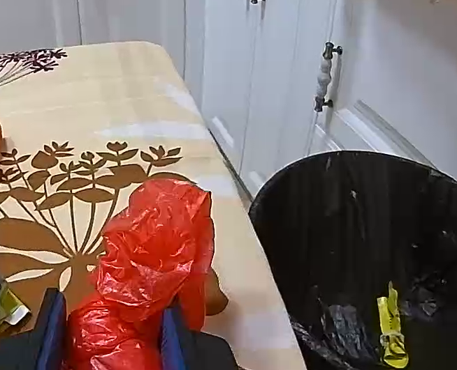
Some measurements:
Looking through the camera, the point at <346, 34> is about 63.1 cm away.
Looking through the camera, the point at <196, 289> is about 12.1 cm away.
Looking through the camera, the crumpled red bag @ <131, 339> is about 10.4 cm away.
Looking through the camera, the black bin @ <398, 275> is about 45.5 cm away.
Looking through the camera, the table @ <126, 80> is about 34.8 cm away.
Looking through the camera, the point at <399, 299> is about 43.8 cm away.
